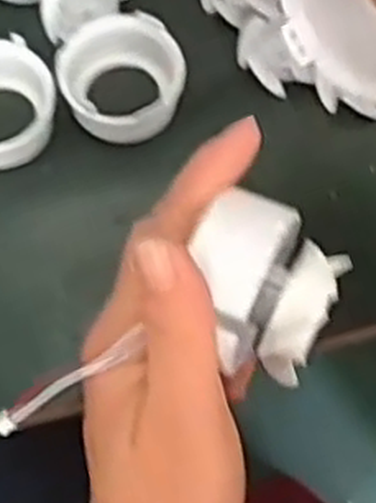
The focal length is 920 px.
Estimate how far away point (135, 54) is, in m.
0.405
